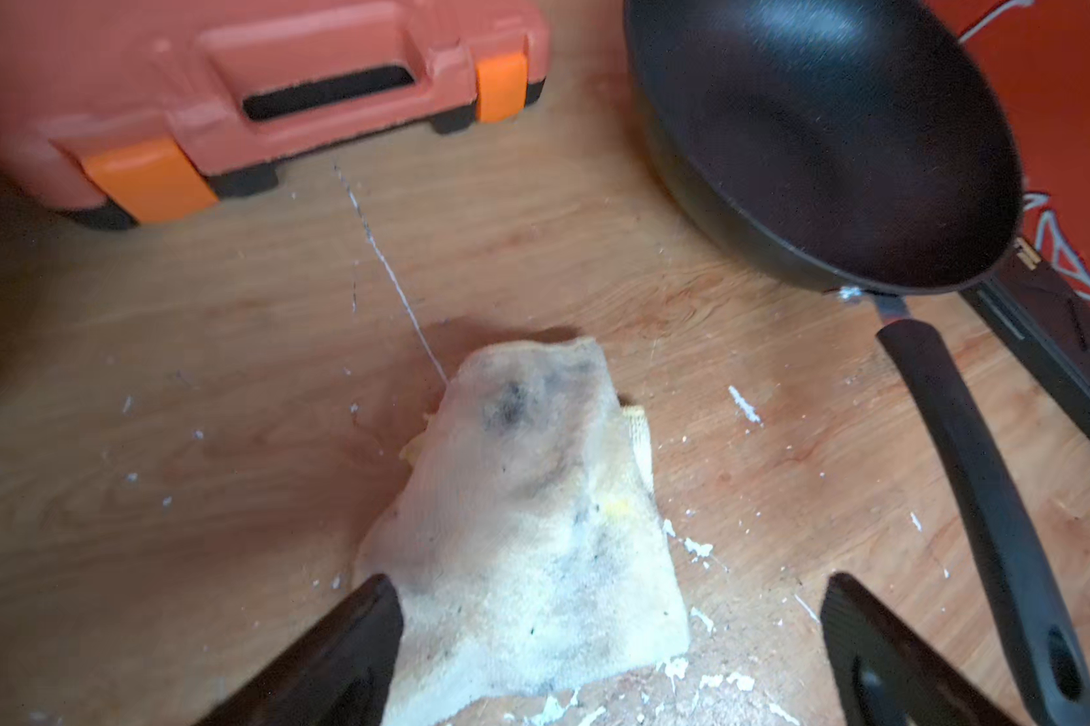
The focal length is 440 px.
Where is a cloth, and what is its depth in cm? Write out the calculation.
Location: (517, 545)
Edges: (356, 563), (654, 503)
Span in pixels = sqrt((654 - 356)**2 + (563 - 503)**2) = 304 px
Real span ~ 14.0 cm
Distance from the camera = focal length * real span / span in pixels = 440 * 14.0 / 304 = 20.3 cm
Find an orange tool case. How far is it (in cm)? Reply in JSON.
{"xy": [155, 79], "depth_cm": 19.6}
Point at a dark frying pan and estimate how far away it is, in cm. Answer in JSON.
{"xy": [821, 115], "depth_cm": 38.8}
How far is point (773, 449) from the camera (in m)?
0.29
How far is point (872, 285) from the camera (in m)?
0.23
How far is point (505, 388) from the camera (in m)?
0.20
